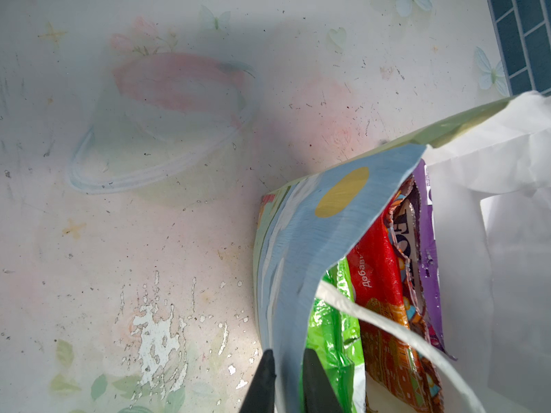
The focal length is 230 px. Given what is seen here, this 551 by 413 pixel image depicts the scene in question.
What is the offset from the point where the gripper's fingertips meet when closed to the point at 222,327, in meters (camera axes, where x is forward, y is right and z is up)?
(0.221, -0.077, -0.099)

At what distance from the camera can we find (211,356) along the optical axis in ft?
1.00

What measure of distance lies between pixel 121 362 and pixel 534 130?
0.43 m

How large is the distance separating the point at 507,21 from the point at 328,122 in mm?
525

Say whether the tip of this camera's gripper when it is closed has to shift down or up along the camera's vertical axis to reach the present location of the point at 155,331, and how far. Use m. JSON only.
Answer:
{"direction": "down", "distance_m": 0.093}

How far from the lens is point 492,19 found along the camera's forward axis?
1.636ft

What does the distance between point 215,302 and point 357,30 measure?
1.540 ft

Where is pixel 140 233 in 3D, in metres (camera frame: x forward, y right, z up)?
(0.302, -0.170, -0.033)

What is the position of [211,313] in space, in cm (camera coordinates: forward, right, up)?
(31.1, -8.6, -13.6)

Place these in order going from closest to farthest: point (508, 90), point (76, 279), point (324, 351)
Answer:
point (324, 351)
point (76, 279)
point (508, 90)

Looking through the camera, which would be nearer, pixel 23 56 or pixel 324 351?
pixel 324 351

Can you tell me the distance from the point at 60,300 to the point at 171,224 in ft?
0.47

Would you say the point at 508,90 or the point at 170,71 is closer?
the point at 170,71

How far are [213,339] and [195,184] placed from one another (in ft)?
0.65

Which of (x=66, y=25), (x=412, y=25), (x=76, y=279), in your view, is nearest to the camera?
(x=76, y=279)

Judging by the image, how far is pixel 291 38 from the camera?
0.38 m

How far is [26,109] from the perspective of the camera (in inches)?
11.39

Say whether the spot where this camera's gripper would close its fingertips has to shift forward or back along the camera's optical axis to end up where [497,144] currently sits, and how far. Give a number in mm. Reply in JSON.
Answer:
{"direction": "forward", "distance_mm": 50}

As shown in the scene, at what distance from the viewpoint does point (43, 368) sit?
10.49 inches

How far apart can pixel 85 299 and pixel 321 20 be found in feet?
1.64

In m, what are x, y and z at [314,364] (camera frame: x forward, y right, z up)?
(0.075, 0.013, -0.050)

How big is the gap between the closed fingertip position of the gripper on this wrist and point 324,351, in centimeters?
6.4

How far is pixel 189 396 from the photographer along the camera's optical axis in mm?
296

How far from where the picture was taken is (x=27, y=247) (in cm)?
27.5

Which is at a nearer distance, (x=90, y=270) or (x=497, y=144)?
(x=497, y=144)

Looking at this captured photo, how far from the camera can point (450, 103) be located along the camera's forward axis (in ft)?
1.48

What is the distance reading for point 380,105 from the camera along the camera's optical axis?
15.92 inches
